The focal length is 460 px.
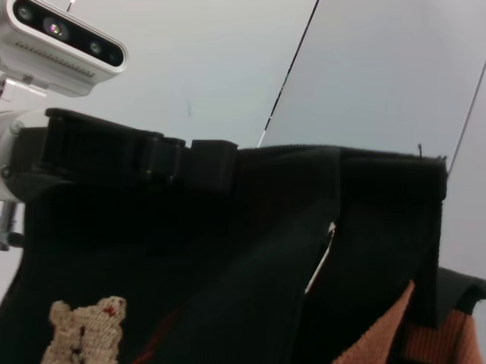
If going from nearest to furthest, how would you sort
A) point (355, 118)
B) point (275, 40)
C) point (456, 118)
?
point (456, 118) → point (355, 118) → point (275, 40)

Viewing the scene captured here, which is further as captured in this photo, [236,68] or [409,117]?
[236,68]

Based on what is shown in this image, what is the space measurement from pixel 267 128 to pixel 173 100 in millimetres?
213

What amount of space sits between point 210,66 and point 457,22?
0.418 metres

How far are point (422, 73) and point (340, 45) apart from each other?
21.2 cm

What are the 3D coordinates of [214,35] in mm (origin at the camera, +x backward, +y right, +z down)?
(-856, -62, -273)

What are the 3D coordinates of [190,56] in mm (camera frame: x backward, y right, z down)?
(-831, -104, -228)

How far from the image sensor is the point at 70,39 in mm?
307

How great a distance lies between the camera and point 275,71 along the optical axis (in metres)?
0.952

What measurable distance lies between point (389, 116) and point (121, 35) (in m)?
0.448

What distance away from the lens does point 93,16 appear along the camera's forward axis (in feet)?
2.359

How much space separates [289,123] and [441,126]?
0.310m

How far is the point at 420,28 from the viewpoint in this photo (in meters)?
0.751

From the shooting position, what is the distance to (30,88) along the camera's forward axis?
0.315 metres

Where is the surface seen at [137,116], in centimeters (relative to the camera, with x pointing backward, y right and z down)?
(-78.2, -18.8, -11.3)

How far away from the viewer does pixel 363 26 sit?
0.851 m

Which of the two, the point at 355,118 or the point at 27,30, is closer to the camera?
the point at 27,30

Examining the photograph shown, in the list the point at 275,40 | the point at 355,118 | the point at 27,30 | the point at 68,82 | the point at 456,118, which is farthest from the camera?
the point at 275,40

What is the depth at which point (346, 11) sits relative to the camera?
35.66 inches

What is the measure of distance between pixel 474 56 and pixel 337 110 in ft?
0.752

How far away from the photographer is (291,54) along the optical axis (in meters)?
0.975

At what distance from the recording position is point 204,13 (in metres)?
0.837

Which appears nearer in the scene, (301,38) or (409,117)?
(409,117)
